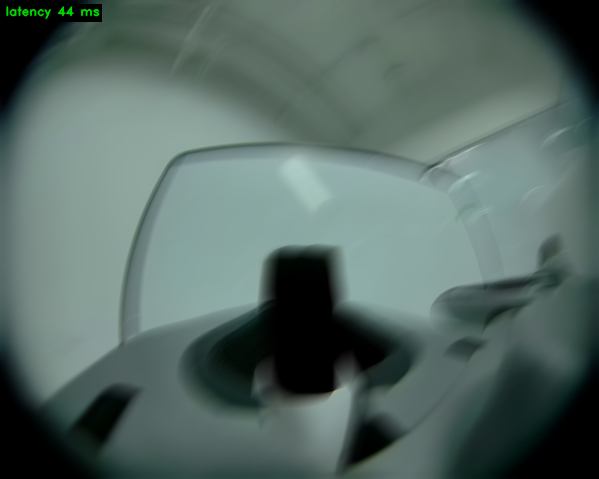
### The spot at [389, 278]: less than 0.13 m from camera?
no

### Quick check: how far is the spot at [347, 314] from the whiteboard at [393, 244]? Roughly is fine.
0.27 m

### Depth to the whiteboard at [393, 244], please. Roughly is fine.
0.28 m

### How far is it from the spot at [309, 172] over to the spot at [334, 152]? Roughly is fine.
0.13 m

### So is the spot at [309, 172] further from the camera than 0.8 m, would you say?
no

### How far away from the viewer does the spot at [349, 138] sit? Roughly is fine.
2.15 m

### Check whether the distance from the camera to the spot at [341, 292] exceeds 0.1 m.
yes

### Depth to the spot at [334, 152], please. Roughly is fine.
0.38 m

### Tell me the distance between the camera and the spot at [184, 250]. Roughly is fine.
0.22 m

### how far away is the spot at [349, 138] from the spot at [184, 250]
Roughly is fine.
2.86 m

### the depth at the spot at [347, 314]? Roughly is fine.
0.08 m

